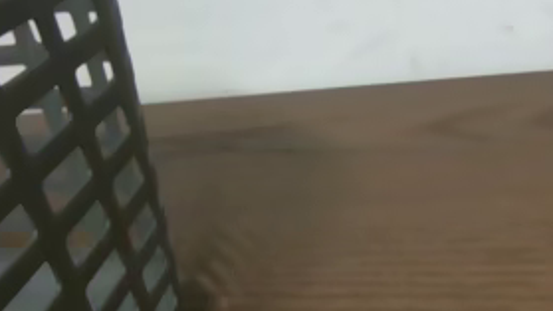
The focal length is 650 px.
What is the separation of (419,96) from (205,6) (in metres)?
0.213

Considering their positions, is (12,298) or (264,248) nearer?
(12,298)

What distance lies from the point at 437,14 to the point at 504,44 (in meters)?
0.067

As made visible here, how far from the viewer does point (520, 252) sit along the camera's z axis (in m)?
0.356

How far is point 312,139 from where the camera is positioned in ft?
1.775

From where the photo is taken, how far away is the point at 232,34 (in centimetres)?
63.3

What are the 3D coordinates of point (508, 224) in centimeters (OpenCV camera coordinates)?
(14.3, 4.3, 38.1)

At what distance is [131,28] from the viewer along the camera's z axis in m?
0.657

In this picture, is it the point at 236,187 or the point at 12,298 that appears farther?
the point at 236,187

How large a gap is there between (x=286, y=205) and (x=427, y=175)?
0.334 feet

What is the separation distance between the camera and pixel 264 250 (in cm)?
41.8

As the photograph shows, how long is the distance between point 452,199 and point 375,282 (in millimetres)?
92

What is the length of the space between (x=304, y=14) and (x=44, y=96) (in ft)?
1.329

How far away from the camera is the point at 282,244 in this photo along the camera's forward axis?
16.56 inches

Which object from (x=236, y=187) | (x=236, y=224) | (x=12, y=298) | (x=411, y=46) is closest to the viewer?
(x=12, y=298)

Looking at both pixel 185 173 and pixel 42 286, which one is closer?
pixel 42 286

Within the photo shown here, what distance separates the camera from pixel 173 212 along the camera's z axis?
1.592 ft

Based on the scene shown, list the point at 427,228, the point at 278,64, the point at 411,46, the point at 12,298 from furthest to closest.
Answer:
1. the point at 278,64
2. the point at 411,46
3. the point at 427,228
4. the point at 12,298

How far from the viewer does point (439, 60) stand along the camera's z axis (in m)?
0.589

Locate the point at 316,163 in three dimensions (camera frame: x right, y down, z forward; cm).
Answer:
(3.2, 0.6, 50.5)

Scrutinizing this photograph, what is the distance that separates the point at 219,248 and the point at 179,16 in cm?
28.3

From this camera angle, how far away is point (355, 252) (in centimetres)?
39.4

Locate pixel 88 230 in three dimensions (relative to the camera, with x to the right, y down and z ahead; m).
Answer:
(-0.065, 0.027, 0.248)
